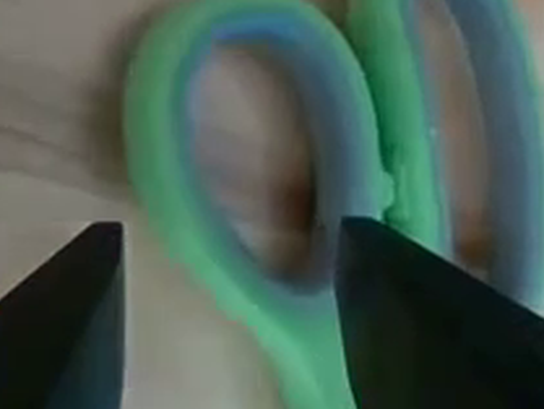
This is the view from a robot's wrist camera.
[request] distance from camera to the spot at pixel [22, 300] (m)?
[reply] 0.080m
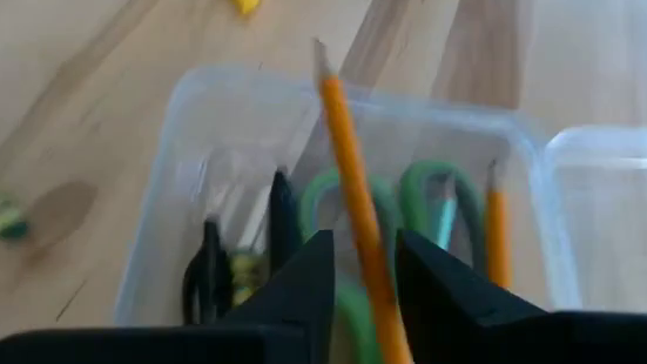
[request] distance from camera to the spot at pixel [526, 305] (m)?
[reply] 0.062m
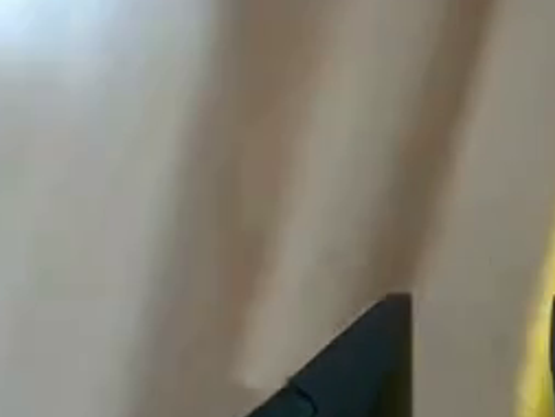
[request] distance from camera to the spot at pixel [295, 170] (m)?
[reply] 0.205m
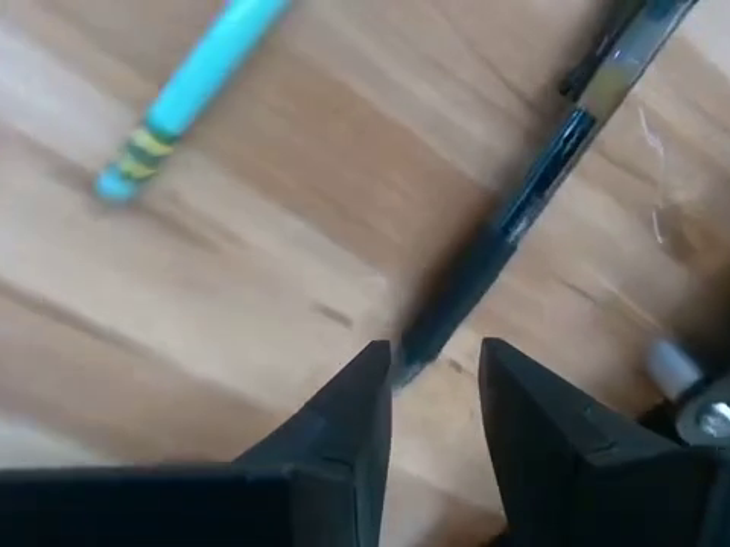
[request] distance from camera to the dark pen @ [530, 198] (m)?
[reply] 0.117m
